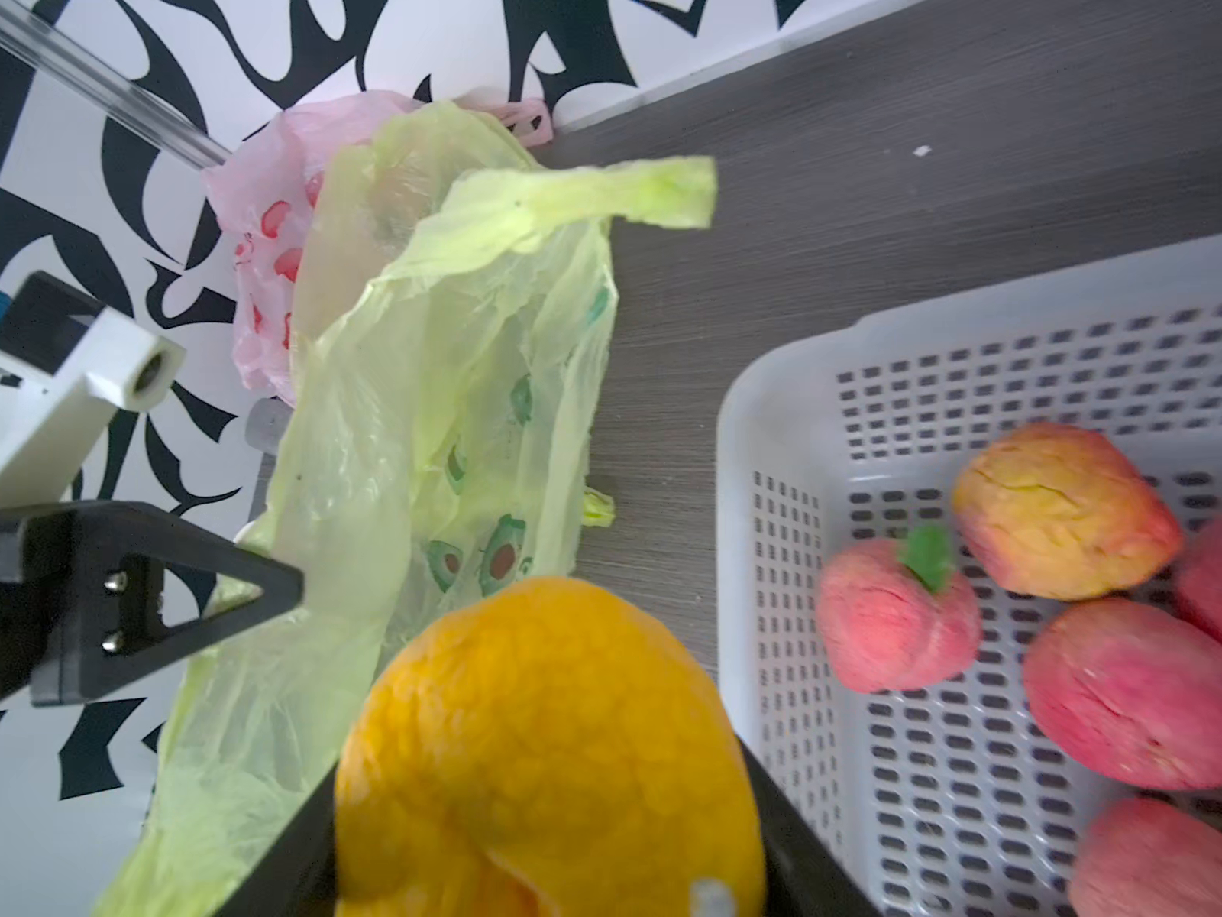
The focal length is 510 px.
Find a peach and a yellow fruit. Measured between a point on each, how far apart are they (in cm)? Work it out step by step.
Peach: pixel (1066, 523), depth ~ 20.1 cm
Yellow fruit: pixel (541, 778), depth ~ 6.1 cm
Offset in the image plane ~ 20.1 cm
Depth offset = 20.1 - 6.1 = 14.0 cm
Straight-line distance = sqrt(offset in the image plane**2 + depth offset**2) = sqrt(20.1**2 + 14.0**2) = 24.5 cm
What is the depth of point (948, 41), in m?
0.326
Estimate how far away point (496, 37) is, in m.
0.454
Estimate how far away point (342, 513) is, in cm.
23.6
